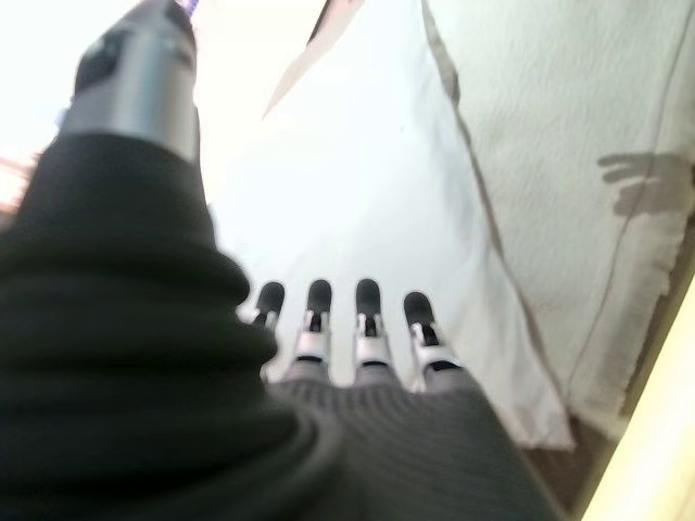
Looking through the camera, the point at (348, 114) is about 64.6 cm away.
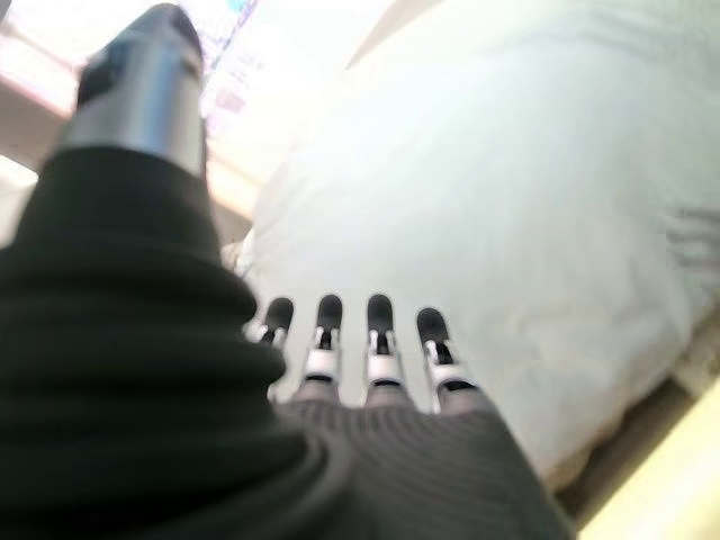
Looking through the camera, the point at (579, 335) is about 35.1 cm away.
